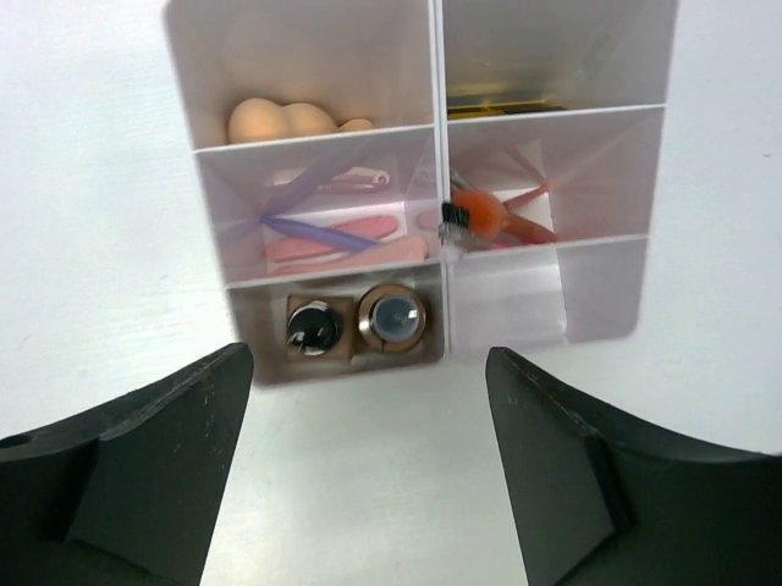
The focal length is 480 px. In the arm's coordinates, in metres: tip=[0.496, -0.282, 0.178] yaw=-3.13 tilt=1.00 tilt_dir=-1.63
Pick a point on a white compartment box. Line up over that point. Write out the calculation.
White compartment box: pixel (392, 64)
Going straight down, the gripper lands at: (357, 354)
Gap right in the picture ≈ 0.013 m
Gap up in the picture ≈ 0.129 m
Picture right, in the arm's axes = (cos(yaw), sin(yaw)) = (cos(-3.13), sin(-3.13)) = (-1.000, -0.012)
Picture up, in the arm's axes = (-sin(yaw), cos(yaw)) = (0.012, -1.000)
Move = gap right * picture right + gap up * picture up = 0.013 * (-1.000, -0.012) + 0.129 * (0.012, -1.000) = (-0.011, -0.129) m
Target = tip + move = (0.496, -0.282) + (-0.011, -0.129) = (0.485, -0.411) m
Length of the move = sqrt((-0.011)^2 + (-0.129)^2) = 0.129 m
Lined up before moving (within 0.02 m)? 0.129 >= 0.02, so no
